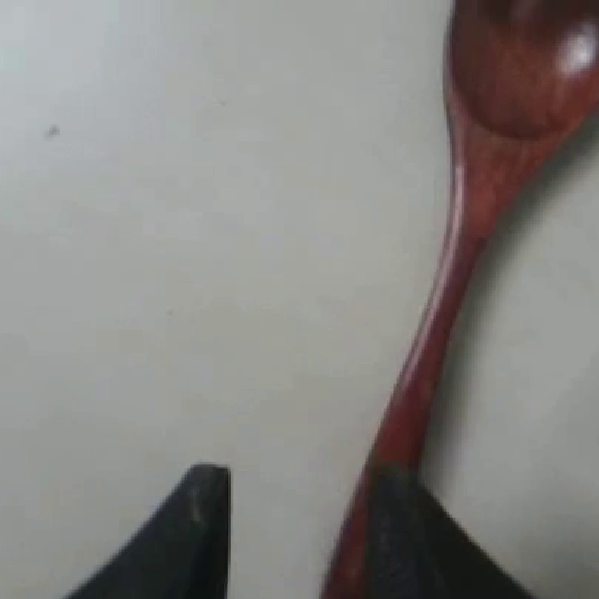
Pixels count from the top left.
the spoon side relative to gripper (left/right)	right
remaining gripper advance to the spoon	7 centimeters
